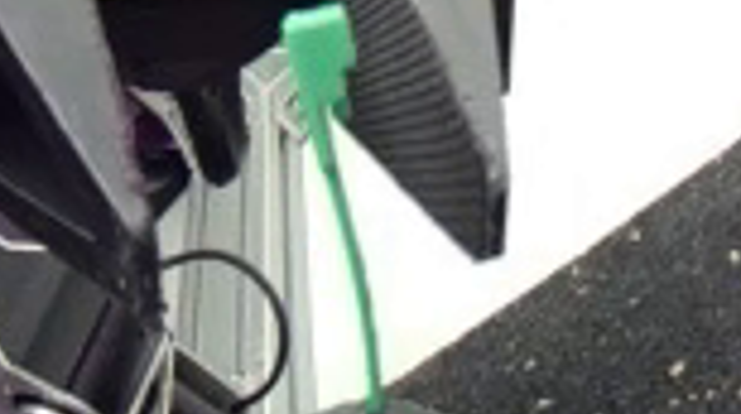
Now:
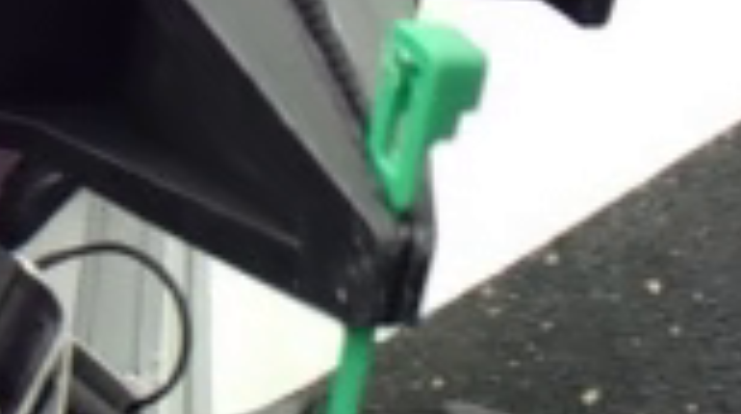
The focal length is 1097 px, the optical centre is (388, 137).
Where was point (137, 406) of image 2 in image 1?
[241, 405]
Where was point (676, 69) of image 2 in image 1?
out of view
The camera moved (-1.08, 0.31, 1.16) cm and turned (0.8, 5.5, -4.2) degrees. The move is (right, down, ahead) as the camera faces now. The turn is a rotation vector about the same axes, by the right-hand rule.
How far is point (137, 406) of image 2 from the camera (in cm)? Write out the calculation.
Match in image 1: (241, 405)
Lens distortion: too large to triangulate
Estimated depth ≈ 52.1 cm
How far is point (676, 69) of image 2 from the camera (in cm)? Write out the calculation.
Match in image 1: out of view, so can't triangulate
Estimated depth ≈ 54.1 cm
